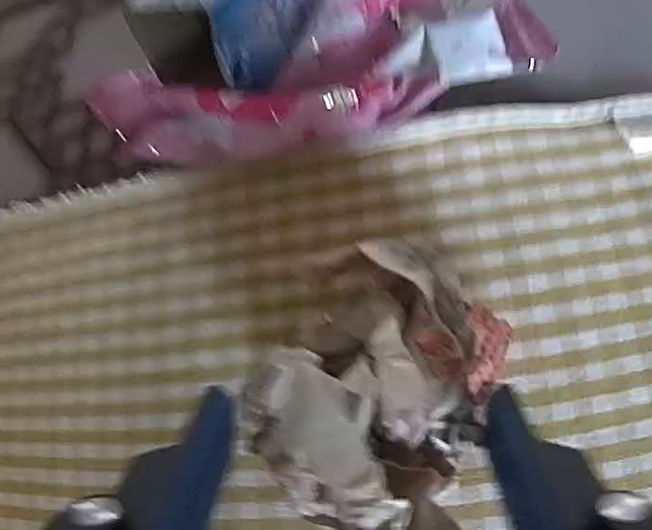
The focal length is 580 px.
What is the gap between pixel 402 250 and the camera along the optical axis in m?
0.127

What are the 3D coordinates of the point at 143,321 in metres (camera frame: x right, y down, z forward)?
(-0.065, 0.020, 0.198)

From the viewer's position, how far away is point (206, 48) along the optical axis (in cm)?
16.6

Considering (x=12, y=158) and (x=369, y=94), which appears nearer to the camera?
(x=369, y=94)

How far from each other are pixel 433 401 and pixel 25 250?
0.196m

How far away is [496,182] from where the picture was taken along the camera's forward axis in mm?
184

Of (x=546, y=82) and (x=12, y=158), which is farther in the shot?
(x=12, y=158)

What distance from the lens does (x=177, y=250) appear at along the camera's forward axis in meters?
0.206

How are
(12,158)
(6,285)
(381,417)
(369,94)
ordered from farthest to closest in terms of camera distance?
(12,158) → (6,285) → (369,94) → (381,417)

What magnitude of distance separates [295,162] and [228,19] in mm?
62

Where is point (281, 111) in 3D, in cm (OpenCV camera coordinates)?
(-1.4, -4.6, 17.0)

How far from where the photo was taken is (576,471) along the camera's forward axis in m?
0.083

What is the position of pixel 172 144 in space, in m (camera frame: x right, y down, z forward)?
(-0.052, -0.040, 0.186)

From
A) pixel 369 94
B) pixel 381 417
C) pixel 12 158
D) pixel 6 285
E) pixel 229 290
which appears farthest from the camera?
pixel 12 158

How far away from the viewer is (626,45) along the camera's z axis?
19.4cm

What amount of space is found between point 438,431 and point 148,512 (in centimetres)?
5.5

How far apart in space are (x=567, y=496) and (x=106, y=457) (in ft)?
0.512

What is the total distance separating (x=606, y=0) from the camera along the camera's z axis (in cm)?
20.6

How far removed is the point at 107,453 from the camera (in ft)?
0.595

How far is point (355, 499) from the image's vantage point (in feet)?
0.318

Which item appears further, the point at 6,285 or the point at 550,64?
the point at 6,285

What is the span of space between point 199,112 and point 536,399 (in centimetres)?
13.4

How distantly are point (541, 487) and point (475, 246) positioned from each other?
107 mm
